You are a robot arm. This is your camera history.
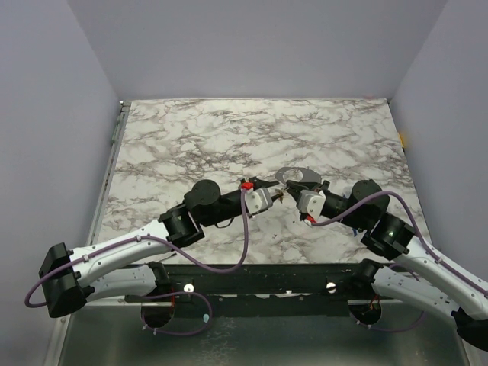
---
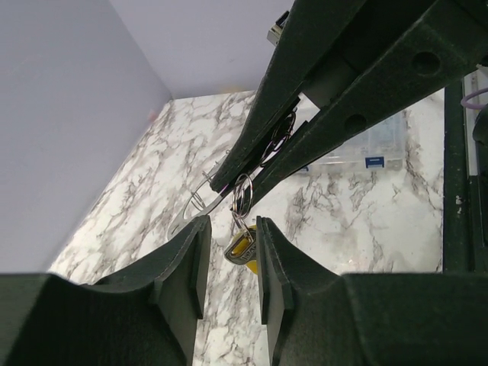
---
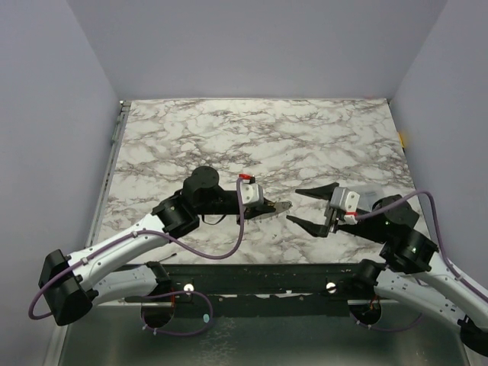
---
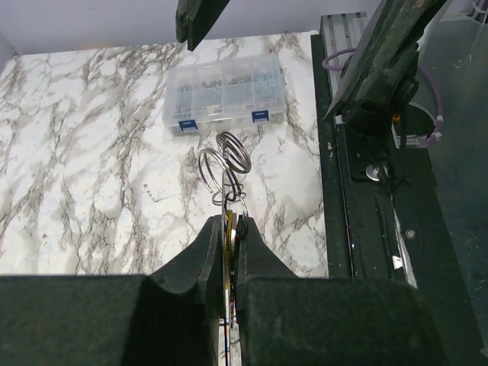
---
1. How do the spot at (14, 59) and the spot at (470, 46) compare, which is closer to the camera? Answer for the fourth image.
the spot at (470, 46)
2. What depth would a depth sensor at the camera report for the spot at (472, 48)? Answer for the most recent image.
537 millimetres
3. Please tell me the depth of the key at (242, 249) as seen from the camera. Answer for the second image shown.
158 millimetres
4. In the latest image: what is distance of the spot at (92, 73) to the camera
640 millimetres
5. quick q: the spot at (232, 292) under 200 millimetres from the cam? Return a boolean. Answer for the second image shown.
false
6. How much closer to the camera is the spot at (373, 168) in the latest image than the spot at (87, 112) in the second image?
264 millimetres
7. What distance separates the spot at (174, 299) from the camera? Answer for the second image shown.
83 millimetres
